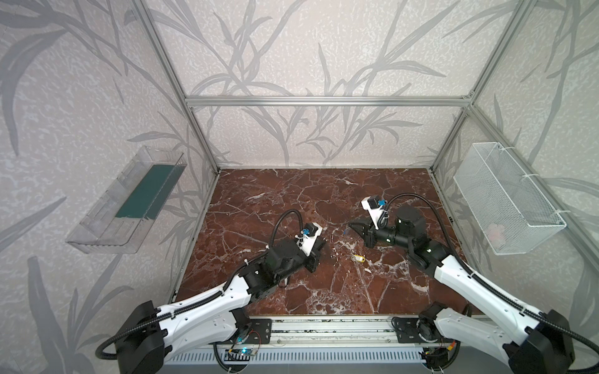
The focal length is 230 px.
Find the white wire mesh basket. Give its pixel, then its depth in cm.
(519, 224), 62.1 cm
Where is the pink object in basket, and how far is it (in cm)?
(494, 231), 75.8 cm
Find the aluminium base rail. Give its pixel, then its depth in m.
(369, 330), 0.770 m
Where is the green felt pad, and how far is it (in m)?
(149, 195), 0.645 m
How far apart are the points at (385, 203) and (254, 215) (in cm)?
63.5
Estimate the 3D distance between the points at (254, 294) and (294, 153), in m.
0.79
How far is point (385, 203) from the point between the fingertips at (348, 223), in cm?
15.5
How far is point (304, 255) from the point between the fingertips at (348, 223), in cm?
18.1
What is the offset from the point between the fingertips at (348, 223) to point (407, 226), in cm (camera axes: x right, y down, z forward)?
12.6, -1.7, -16.0
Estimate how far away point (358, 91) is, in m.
0.96
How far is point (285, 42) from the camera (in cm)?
81.7
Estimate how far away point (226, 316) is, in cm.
62.2
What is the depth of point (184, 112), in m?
0.97
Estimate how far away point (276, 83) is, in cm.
92.7
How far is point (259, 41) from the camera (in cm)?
81.4
